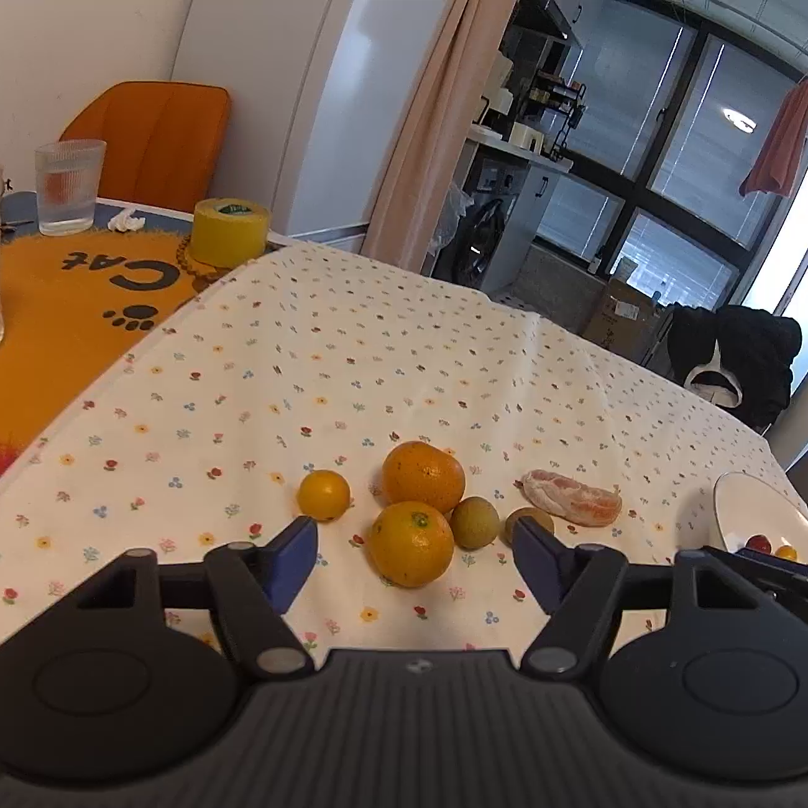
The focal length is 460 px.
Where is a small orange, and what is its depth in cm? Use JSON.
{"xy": [324, 495], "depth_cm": 21.5}
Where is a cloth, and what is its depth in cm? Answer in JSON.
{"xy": [359, 347], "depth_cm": 36.1}
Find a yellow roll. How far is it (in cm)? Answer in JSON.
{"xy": [230, 229], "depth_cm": 38.6}
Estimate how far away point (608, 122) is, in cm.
222.6
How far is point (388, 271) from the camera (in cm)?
50.8
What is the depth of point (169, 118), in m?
0.758
